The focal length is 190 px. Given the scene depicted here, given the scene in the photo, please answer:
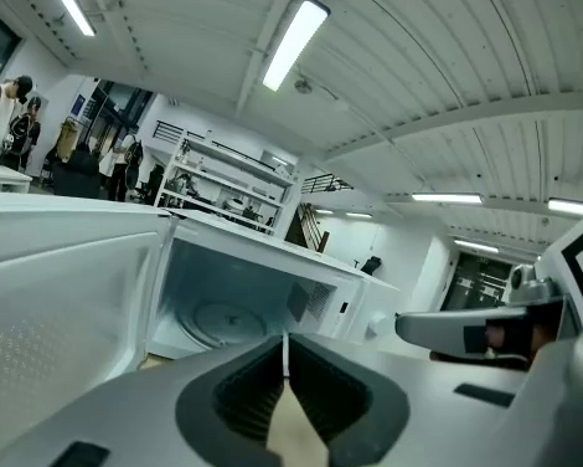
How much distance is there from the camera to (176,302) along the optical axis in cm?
35.6

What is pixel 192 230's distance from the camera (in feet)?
0.79

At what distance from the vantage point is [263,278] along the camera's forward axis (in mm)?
541

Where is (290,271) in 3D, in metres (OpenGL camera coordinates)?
(-0.001, -0.060, -0.290)

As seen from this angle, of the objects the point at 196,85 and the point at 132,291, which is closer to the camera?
the point at 132,291

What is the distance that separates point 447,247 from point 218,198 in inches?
233.92

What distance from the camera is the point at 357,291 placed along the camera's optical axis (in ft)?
1.09

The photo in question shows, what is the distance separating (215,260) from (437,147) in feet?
10.39

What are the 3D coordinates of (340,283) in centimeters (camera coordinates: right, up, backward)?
(8.8, -9.0, -32.3)

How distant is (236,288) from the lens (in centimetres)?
51.1

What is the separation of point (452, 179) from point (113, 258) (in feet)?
13.43

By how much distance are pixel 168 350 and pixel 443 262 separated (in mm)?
6246

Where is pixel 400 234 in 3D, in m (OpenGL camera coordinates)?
(3.091, 0.004, -4.922)

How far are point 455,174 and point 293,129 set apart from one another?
3009 millimetres

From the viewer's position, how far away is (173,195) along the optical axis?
2.40 meters

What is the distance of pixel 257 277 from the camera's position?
536mm

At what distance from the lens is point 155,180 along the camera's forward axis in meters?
3.31

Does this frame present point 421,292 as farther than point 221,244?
Yes

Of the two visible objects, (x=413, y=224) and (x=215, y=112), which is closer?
(x=215, y=112)

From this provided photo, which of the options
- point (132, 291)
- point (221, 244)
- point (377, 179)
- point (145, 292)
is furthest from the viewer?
point (377, 179)

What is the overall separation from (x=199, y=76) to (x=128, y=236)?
3.58 metres

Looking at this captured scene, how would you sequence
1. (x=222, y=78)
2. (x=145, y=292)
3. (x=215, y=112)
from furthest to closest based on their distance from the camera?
1. (x=215, y=112)
2. (x=222, y=78)
3. (x=145, y=292)

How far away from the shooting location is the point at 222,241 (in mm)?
254
